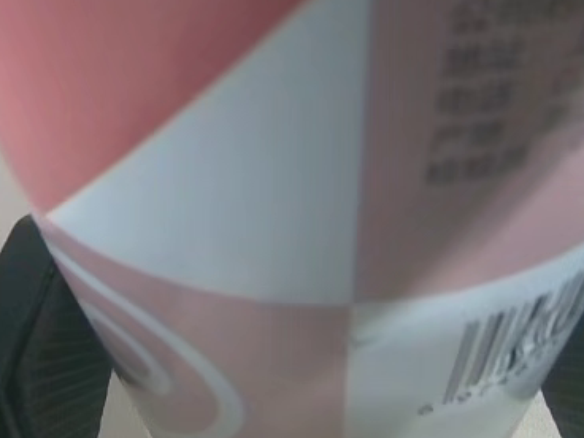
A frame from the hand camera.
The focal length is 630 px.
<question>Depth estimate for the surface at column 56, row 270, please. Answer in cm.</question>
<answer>The camera is 6.4cm from the surface at column 56, row 270.</answer>
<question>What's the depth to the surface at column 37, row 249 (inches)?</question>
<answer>It's 2.6in away.</answer>
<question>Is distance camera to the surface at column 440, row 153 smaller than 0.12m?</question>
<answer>yes</answer>
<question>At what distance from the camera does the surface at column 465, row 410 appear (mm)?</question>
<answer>It's roughly 64mm from the lens.</answer>
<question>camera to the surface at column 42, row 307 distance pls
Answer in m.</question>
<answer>Roughly 0.061m.</answer>
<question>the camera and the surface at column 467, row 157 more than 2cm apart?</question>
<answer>yes</answer>
